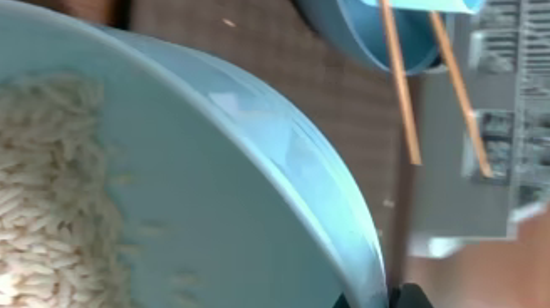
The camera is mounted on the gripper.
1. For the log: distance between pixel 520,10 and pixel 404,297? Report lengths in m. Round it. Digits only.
0.42
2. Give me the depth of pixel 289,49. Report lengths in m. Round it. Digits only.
0.34
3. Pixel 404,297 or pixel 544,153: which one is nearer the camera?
pixel 404,297
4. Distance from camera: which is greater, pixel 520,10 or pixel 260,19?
pixel 520,10
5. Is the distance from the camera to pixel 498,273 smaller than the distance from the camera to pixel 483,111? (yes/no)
no
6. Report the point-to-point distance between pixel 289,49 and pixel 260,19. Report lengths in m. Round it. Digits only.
0.03
